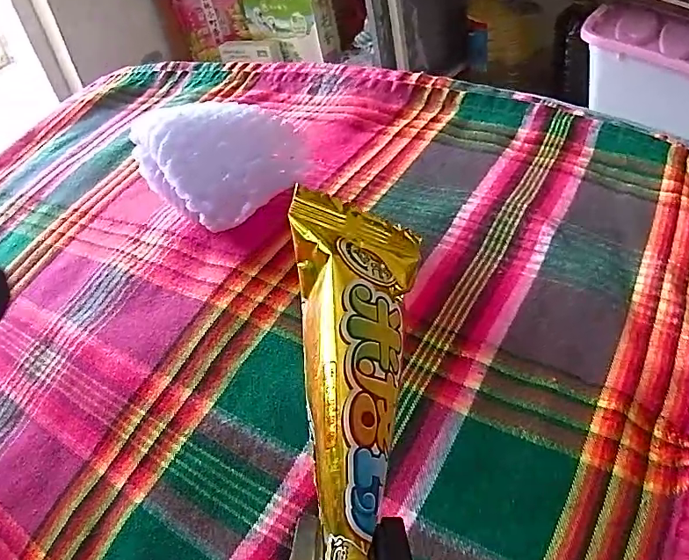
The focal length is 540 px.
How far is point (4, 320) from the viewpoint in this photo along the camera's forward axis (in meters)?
0.222

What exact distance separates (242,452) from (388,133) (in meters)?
0.178

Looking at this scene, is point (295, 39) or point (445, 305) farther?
point (295, 39)

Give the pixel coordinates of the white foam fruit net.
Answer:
[221, 168]

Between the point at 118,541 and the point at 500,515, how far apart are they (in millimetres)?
111

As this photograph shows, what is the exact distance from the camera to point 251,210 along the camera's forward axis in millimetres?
215

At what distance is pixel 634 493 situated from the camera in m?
0.122

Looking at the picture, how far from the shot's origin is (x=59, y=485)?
6.03 inches

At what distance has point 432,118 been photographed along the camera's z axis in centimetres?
27.3

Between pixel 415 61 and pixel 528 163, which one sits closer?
pixel 528 163

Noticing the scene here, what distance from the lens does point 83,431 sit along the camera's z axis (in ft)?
0.551

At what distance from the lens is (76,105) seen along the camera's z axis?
39.6 cm

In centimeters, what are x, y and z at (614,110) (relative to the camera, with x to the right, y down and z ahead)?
(51.0, -35.4, 92.4)

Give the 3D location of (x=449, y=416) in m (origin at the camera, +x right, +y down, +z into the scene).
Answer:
(0.030, 0.038, 0.150)

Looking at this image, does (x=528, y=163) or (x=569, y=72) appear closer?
(x=528, y=163)

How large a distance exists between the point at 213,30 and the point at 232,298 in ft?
4.741

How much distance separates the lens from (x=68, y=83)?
132.3cm

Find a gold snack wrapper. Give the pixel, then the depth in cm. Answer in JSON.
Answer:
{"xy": [354, 374], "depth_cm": 10.8}
